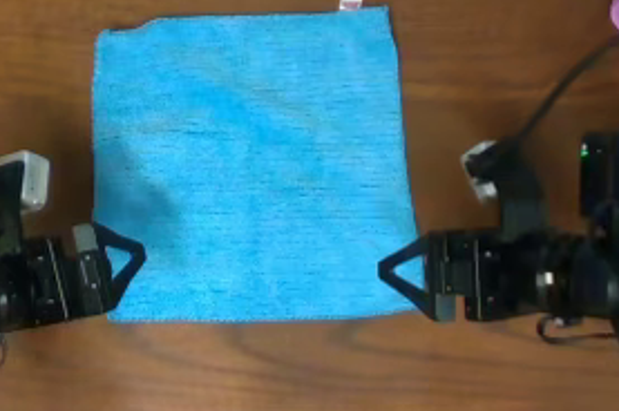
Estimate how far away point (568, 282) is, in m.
0.689
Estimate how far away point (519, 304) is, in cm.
72.6
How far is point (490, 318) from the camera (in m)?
0.720
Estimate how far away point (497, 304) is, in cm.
72.6
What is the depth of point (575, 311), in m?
0.694
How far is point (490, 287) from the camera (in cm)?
72.1
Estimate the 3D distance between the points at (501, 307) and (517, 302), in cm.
1.1
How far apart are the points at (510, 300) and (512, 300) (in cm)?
0.2
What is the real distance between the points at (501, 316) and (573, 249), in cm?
7.2
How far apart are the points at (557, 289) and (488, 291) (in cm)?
4.8
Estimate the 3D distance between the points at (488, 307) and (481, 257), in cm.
3.5
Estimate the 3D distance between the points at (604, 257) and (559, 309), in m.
0.092
